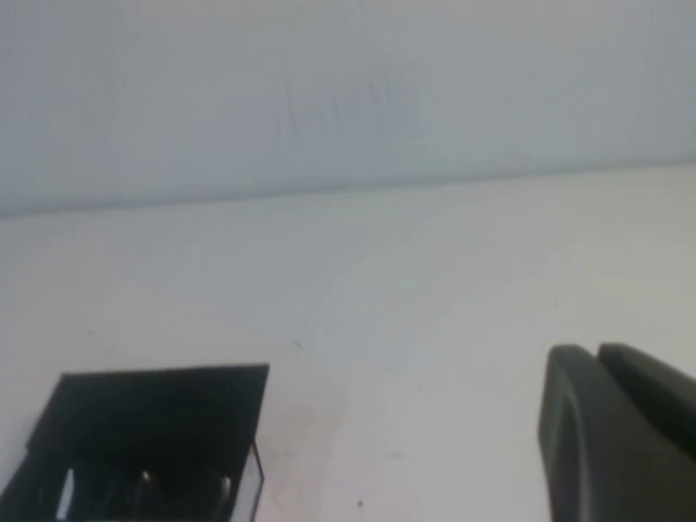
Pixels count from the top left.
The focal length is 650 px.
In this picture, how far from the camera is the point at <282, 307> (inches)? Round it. 23 inches.
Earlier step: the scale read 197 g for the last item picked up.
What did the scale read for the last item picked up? 197 g
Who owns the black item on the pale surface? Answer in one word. Unknown
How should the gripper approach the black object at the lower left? Slowly, from above
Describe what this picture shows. A mostly bare, pale surface with a few small specks meets a light bluish-grey wall, with a black box-like object at the lower left and dark gripper fingers at the lower right.
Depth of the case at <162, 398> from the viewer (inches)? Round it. 17 inches.
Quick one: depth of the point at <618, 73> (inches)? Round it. 25 inches.
